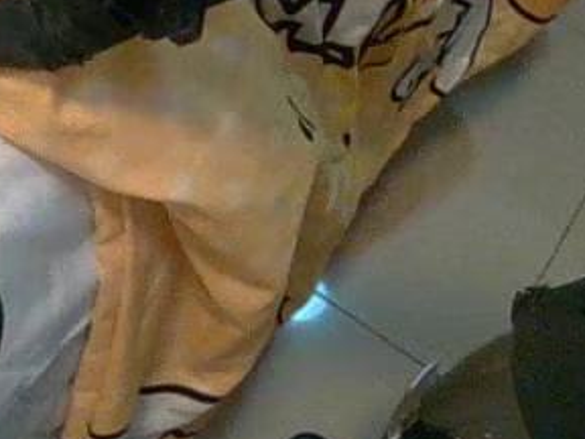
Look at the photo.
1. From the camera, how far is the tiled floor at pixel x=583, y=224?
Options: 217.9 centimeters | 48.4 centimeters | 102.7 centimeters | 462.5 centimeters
102.7 centimeters
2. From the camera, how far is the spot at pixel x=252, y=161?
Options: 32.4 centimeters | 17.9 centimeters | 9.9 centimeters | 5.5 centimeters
32.4 centimeters
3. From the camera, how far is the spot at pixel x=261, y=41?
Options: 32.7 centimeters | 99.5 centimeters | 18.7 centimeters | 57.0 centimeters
32.7 centimeters
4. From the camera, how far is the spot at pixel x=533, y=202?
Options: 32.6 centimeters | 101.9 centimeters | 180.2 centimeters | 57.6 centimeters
101.9 centimeters
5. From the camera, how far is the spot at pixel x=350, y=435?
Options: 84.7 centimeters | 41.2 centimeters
84.7 centimeters
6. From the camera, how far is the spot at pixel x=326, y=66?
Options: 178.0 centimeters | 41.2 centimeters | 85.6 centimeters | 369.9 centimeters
41.2 centimeters
